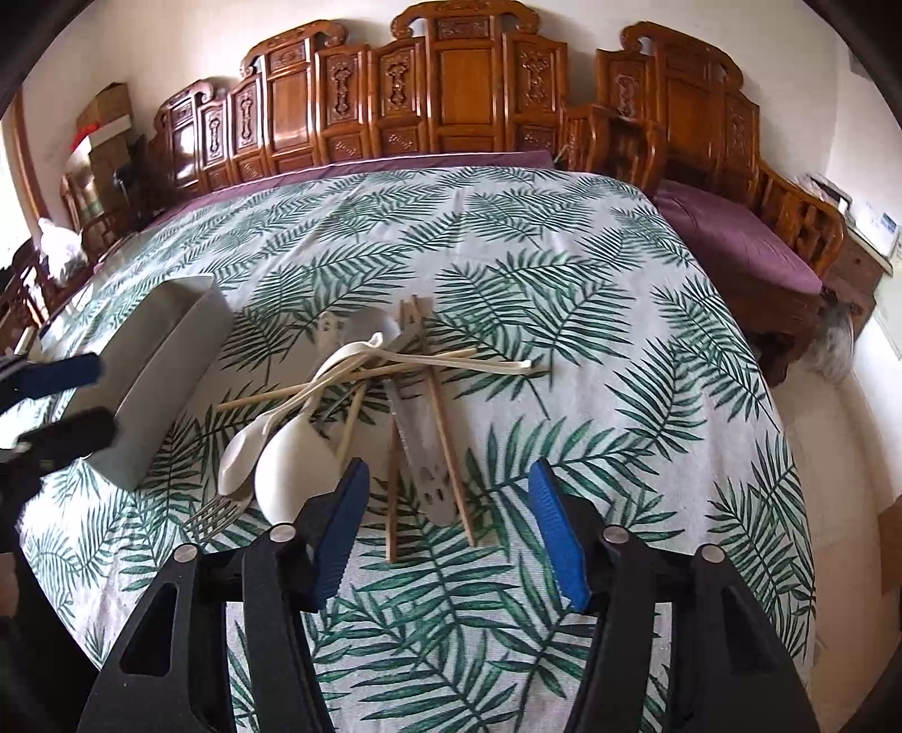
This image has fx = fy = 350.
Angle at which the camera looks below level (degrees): 48°
